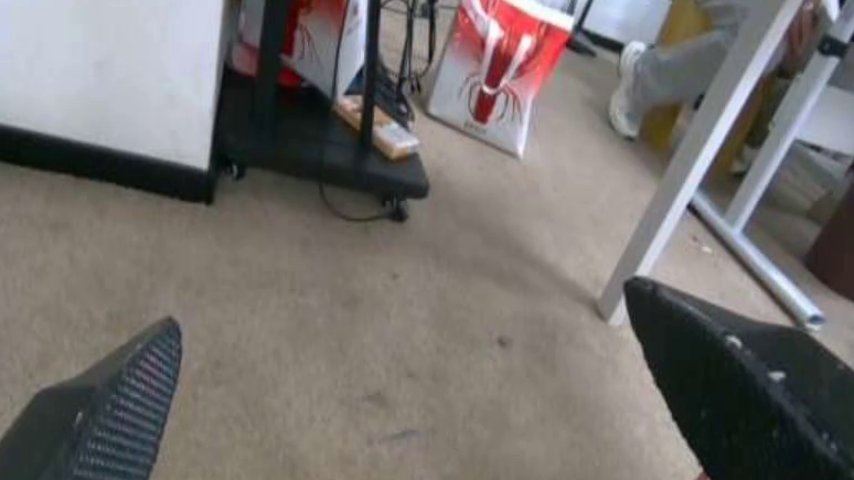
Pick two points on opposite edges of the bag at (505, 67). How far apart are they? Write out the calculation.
Actual size ≈ 26.0 cm
Edge pixels: (445, 44), (543, 82)
Size in the image = √((543 - 445)² + (82 - 44)²) = 105 px
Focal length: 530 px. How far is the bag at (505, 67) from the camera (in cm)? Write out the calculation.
Distance from the camera = focal length × actual size / size in the image = 530 × 26.0 / 105 = 131.2 cm
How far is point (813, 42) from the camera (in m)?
1.480
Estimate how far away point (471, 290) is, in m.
0.954
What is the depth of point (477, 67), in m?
1.375
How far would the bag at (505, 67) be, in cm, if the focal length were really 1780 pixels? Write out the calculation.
Distance from the camera = focal length × actual size / size in the image = 1780 × 26.0 / 105 = 440.8 cm
